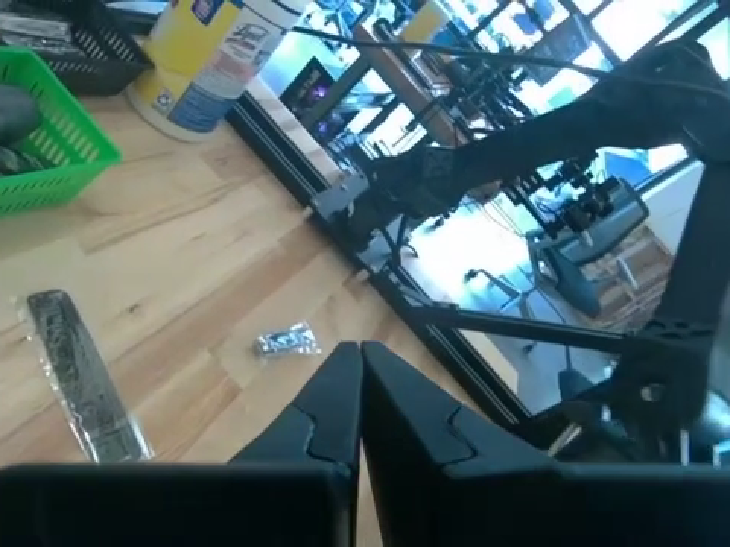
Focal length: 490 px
What distance separates point (384, 55) from the camera?
[a] 32 in
[b] 14 in
[c] 7 in
[d] 69 in
d
Does point (528, 230) sit beyond the 200 in mark from the camera?
[a] Yes
[b] No
b
I want to know how far point (174, 373) is from the camera.
[a] 14 in
[b] 23 in
a
Camera-to-point (452, 85) range?
[a] 72 in
[b] 50 in
a
How much farther away does point (274, 183) sit than point (694, 359)?
[a] 38 in
[b] 11 in
[c] 17 in
[d] 25 in
b
